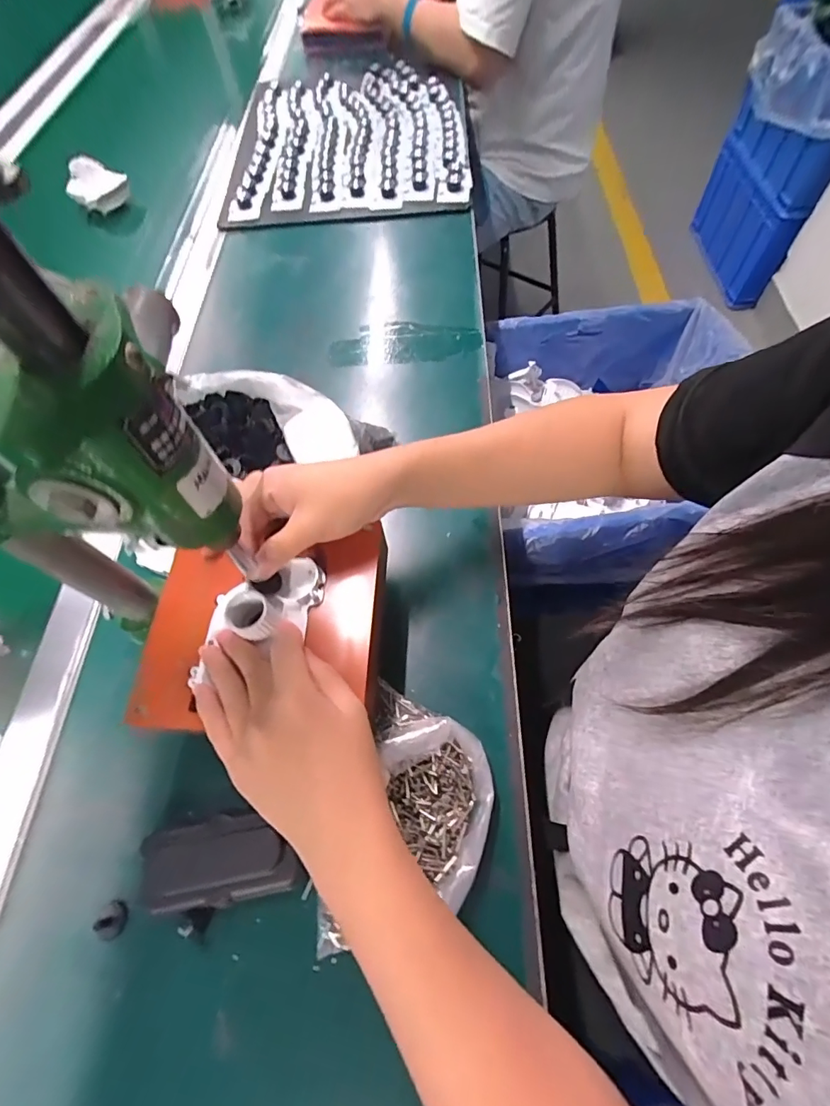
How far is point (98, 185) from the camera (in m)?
0.643
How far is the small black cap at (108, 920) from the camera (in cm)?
29.6
